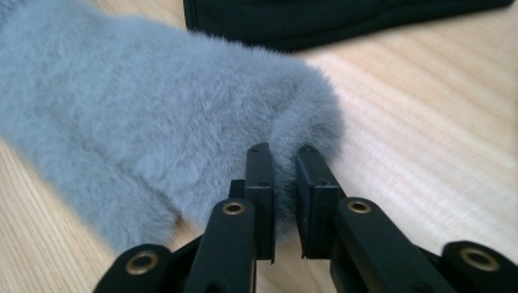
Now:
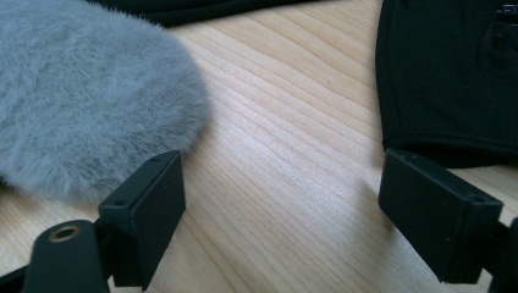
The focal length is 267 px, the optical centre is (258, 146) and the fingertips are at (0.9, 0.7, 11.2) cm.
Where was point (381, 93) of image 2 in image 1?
out of view
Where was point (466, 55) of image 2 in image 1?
out of view
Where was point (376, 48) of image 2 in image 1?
out of view
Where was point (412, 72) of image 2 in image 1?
out of view
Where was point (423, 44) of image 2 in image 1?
out of view
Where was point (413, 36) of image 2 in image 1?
out of view
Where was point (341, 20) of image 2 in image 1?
[484, 41]
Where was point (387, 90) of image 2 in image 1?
out of view
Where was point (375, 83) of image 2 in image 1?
out of view
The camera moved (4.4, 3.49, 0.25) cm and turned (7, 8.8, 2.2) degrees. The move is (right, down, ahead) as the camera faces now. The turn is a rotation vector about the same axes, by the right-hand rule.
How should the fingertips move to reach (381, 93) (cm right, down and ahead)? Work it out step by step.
Same point in image 1: out of view, so can't triangulate
Depth by eye ≈ 12.1 cm
Right of the camera = (x − centre x) × depth / focal length = (381 − 258) × 12.1 / 267 = 5.6 cm
Down from the camera = (y − centre y) × depth / focal length = (93 − 146) × 12.1 / 267 = -2.4 cm
From the fingertips = (right, down, depth) − fingertips = (5.6, -2.4, 12.1) − (0.9, 0.7, 11.2) = (4.7, -3.1, 0.9) cm
Would closing now pinch that exact spot? no
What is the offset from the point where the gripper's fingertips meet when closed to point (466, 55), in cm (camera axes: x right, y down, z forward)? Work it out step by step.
Same point in image 1: out of view, so can't triangulate
Depth by eye ≈ 12.1 cm
Right of the camera = (x − centre x) × depth / focal length = (466 − 258) × 12.1 / 267 = 9.4 cm
Down from the camera = (y − centre y) × depth / focal length = (55 − 146) × 12.1 / 267 = -4.1 cm
From the fingertips = (right, down, depth) − fingertips = (9.4, -4.1, 12.1) − (0.9, 0.7, 11.2) = (8.5, -4.8, 0.9) cm
Would closing now pinch that exact spot? no
